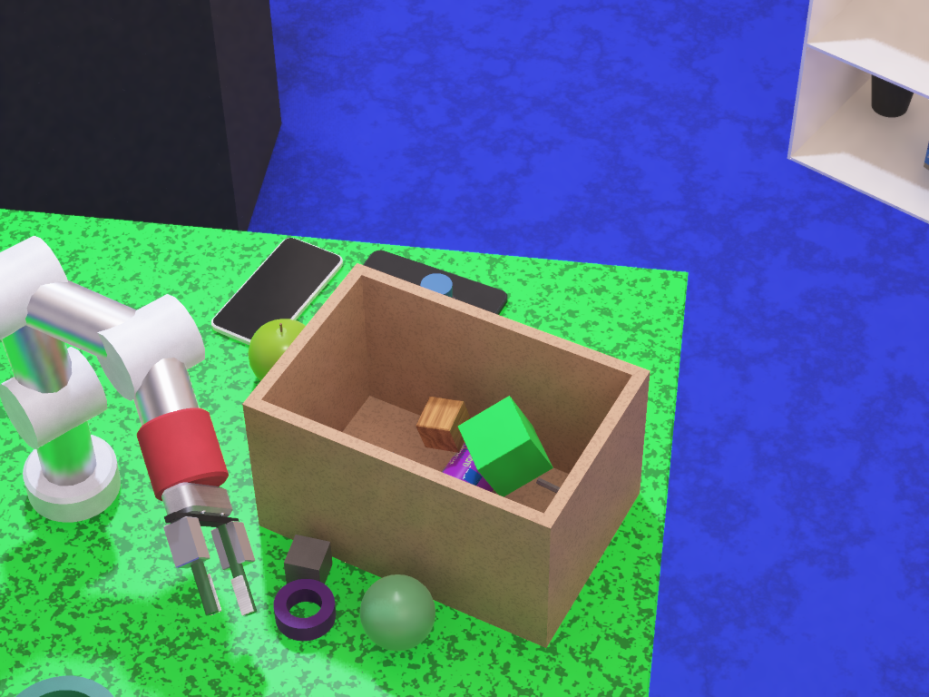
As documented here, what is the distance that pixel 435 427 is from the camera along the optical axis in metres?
1.815

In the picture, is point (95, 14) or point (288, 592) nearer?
point (288, 592)

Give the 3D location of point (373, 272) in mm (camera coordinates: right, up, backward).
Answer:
(-85, 71, -1829)

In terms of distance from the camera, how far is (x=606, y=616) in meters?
1.764

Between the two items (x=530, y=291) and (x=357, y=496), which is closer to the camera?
(x=357, y=496)

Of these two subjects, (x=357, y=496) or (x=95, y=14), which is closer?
(x=357, y=496)

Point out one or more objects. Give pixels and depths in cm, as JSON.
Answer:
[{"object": "cube", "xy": [504, 446], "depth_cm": 174.8}]

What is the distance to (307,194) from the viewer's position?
10.103 feet

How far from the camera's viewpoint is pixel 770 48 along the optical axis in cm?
332.3

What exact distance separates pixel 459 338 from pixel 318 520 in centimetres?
21.2

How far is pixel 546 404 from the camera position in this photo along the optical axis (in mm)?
1821

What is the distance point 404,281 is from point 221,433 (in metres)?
0.252

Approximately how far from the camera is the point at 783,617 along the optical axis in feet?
8.241

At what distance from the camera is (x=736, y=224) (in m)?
3.022

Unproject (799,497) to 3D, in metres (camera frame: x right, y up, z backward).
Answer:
(0.452, -0.201, -2.648)

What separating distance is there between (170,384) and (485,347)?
30.4 cm

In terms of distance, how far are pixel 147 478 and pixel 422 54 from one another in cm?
158.5

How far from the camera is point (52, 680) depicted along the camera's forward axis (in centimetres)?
169.4
